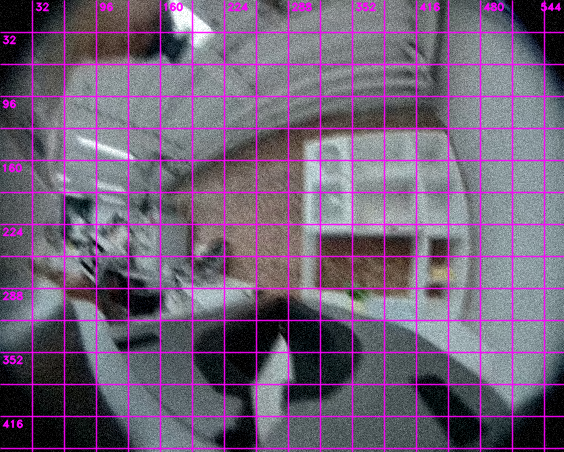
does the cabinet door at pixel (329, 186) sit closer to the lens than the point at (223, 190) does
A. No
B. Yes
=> B.
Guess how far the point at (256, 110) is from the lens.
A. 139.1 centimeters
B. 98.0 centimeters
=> A.
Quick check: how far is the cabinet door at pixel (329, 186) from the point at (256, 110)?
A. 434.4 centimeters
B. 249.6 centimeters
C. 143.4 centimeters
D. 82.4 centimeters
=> C.
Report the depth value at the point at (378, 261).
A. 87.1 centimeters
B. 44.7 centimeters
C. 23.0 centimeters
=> A.
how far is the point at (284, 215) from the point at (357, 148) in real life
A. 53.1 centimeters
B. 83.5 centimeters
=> B.
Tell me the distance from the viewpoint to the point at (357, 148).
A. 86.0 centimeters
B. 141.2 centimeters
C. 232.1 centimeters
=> A.
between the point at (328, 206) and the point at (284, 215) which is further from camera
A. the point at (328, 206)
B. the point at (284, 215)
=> B.
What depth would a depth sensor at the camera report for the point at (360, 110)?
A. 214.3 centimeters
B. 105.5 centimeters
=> B.
